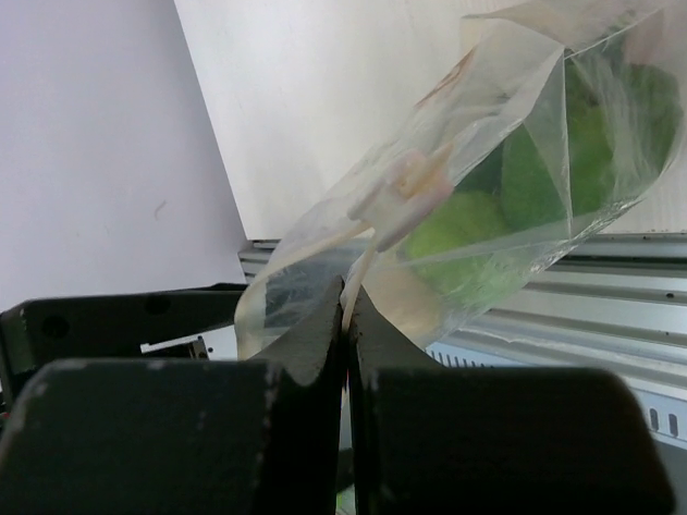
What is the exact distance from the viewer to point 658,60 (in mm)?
231

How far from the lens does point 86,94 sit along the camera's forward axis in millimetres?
687

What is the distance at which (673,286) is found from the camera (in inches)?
10.48

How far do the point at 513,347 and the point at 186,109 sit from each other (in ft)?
2.635

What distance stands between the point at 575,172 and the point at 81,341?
24.3 centimetres

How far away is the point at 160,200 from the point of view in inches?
29.95

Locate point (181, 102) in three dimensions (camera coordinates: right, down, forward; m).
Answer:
(-0.296, -0.282, 0.776)

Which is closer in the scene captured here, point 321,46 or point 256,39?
point 321,46

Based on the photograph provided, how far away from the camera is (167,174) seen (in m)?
0.766

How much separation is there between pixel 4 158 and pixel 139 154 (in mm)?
187

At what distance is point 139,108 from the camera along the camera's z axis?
0.735 meters

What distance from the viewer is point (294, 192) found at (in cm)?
59.3

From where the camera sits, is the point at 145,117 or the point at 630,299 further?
the point at 145,117

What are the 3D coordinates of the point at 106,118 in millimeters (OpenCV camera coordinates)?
(-395, -232, 705)

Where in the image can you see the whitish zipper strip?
[402, 196]

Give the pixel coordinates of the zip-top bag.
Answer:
(516, 125)

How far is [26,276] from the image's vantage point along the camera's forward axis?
2.123ft

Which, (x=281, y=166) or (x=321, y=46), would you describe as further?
(x=281, y=166)

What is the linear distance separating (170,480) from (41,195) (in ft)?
2.551
